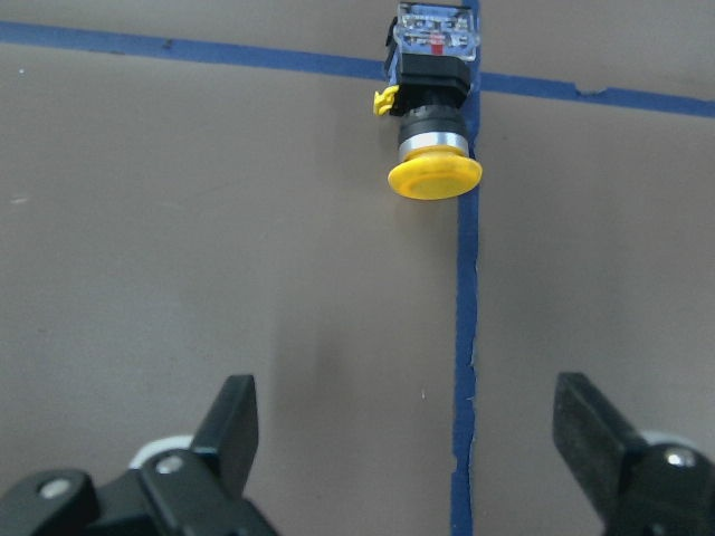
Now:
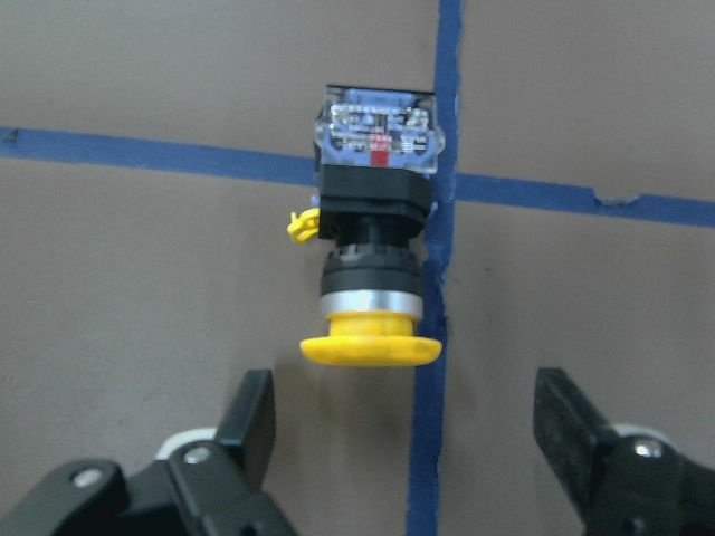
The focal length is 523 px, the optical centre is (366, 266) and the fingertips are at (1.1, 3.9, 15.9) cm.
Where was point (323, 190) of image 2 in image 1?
[402, 69]
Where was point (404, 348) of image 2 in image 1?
[463, 165]
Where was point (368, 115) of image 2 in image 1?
[428, 22]
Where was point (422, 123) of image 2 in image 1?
[464, 27]
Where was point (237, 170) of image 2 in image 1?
[328, 69]
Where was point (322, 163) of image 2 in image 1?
[399, 54]
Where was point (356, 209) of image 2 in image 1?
[425, 82]
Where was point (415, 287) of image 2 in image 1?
[463, 134]
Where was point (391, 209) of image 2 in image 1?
[447, 83]
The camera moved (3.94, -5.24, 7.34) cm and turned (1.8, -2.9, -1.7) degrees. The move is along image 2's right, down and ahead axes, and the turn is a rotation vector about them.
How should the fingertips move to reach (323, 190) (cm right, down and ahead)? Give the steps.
Same point in image 1: (402, 69)
Lens distortion: small
Corrected for the turn = (402, 69) rotated by (-1.8, 2.9, 1.7) degrees = (434, 88)
Shift in x = 434 - 323 = 111 px
Pixels from centre = 434 - 366 = 68 px
Depth = (focal length × move right - pixels from centre × move ahead) / shift = (523 × 3.94 - 68 × 7.34) / 111 = (2060.62 - 499.12) / 111 = 1561.5 / 111 = 14.1 cm
Right of the camera = (x - centre x) × depth / focal length = (323 - 366) × 14.1 / 523 = -1.2 cm
Down from the camera = (y - centre y) × depth / focal length = (190 - 266) × 14.1 / 523 = -2.0 cm
From the fingertips = (right, down, depth) - fingertips = (-1.2, -2.0, 14.1) - (1.1, 3.9, 15.9) = (-2.3, -5.9, -1.8) cm
Between the fingers? no
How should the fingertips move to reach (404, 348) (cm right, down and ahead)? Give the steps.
Same point in image 1: (463, 165)
Lens distortion: small
Corrected for the turn = (463, 165) rotated by (-1.8, 2.9, 1.7) degrees = (493, 184)
Shift in y = 184 - 348 = -164 px
Pixels from centre = 184 - 266 = -82 px
Depth = (focal length × move down - pixels from centre × move ahead) / shift = (523 × (-5.24) - (-82) × 7.34) / (-164) = (-2740.52 - (-601.88)) / (-164) = -2138.64 / (-164) = 13.0 cm
Right of the camera = (x - centre x) × depth / focal length = (404 - 366) × 13.0 / 523 = 0.9 cm
Down from the camera = (y - centre y) × depth / focal length = (348 - 266) × 13.0 / 523 = 2.0 cm
From the fingertips = (right, down, depth) - fingertips = (0.9, 2.0, 13.0) - (1.1, 3.9, 15.9) = (-0.2, -1.9, -2.9) cm
Between the fingers? no
